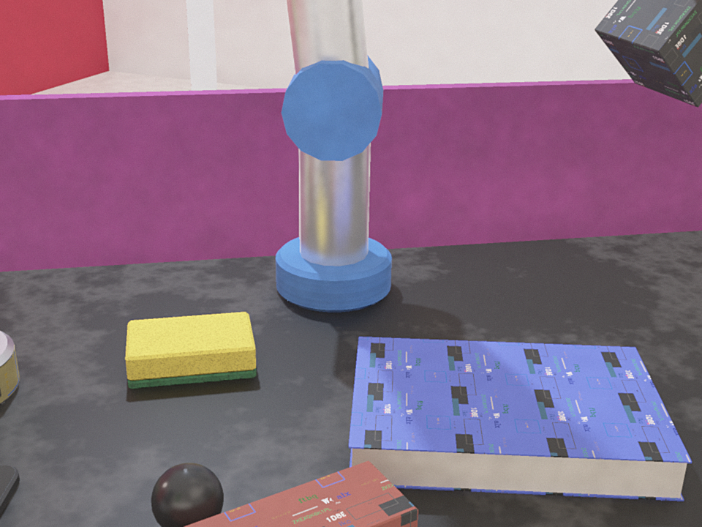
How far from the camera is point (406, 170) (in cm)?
102.9

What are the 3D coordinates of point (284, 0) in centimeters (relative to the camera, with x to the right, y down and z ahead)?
(-31.6, -125.5, 421.5)

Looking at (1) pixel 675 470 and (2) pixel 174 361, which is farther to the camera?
(2) pixel 174 361

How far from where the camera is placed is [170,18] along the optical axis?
14.733 feet

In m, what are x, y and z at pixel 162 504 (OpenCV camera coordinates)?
(-0.101, 0.129, 0.474)

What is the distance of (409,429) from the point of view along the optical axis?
0.541 meters

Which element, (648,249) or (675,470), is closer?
(675,470)

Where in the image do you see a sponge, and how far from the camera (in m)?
(189,350), 0.632 m

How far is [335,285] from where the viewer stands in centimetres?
73.2

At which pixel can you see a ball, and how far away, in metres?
(186, 495), 0.472 metres

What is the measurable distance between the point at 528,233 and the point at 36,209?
579mm

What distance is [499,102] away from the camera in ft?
3.336

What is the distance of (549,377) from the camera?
1.967ft

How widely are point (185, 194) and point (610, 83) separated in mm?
509

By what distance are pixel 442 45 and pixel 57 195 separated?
3.256m

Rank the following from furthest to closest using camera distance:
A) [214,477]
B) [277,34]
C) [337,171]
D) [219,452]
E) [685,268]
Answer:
[277,34], [685,268], [337,171], [219,452], [214,477]

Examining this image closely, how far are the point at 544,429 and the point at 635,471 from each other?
0.058 m

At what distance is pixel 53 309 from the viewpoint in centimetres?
74.3

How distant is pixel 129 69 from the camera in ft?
15.417
